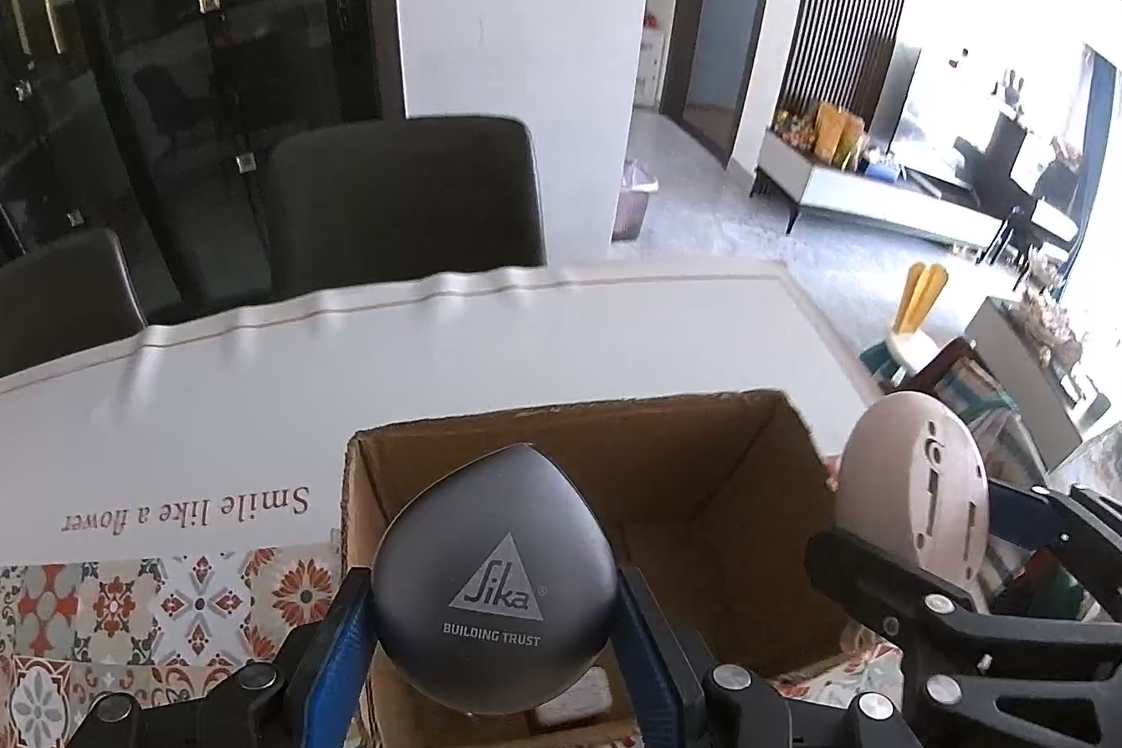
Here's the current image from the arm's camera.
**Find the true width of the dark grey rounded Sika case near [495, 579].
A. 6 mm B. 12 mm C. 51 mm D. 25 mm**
C

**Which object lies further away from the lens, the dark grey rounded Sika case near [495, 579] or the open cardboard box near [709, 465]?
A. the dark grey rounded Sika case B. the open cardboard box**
B

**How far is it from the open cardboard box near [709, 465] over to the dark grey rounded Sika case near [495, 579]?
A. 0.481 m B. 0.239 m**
B

